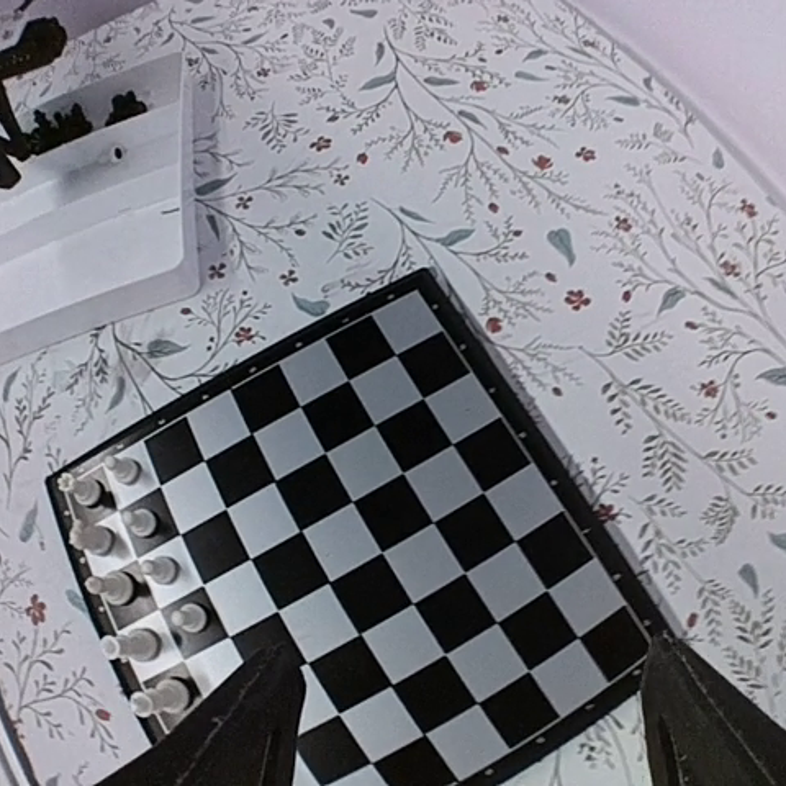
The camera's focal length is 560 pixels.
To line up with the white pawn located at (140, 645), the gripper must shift left.
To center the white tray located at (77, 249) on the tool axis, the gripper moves 11.8 in left and 1.3 in up.
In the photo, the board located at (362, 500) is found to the left of the gripper.
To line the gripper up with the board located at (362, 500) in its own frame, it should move 2.1 in left and 3.6 in down.
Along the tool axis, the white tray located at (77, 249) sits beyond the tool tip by 12.2 in.
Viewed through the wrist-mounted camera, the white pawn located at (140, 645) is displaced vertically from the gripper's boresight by 5.4 in down.
